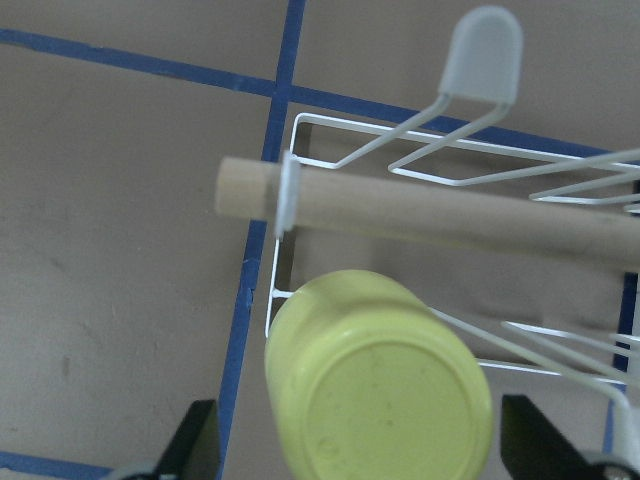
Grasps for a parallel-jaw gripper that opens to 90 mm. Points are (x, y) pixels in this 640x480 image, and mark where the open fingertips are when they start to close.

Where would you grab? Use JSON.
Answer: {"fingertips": [[564, 143], [572, 187]]}

